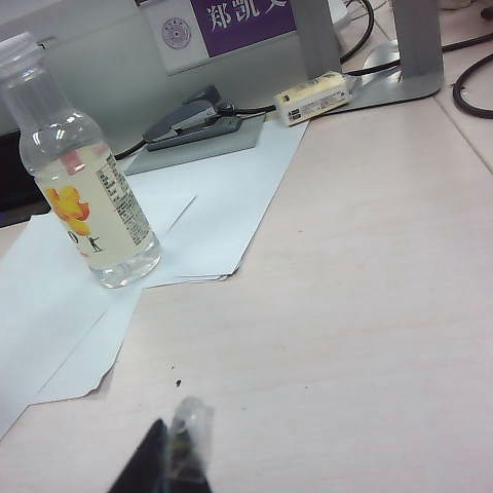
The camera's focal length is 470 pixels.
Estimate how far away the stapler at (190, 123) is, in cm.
61.1
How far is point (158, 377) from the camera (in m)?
0.302
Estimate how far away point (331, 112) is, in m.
0.543
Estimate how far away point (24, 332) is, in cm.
39.8
